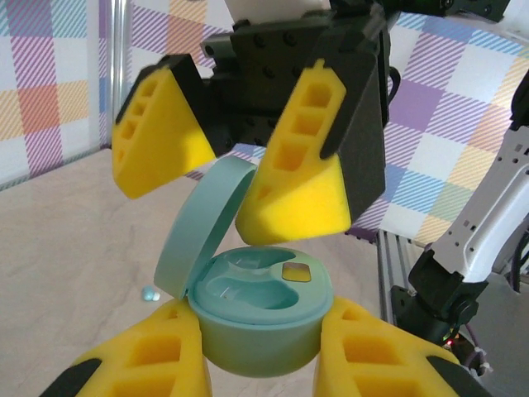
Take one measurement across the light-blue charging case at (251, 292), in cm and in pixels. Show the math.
Physical size ≈ 4.9 cm
Edge pixels: (187, 199), (302, 366)
Size in the image = √((302 - 187)² + (366 - 199)²) = 203 px
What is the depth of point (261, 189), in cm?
10.4
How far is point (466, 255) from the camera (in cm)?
41.1
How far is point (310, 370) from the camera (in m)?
0.420
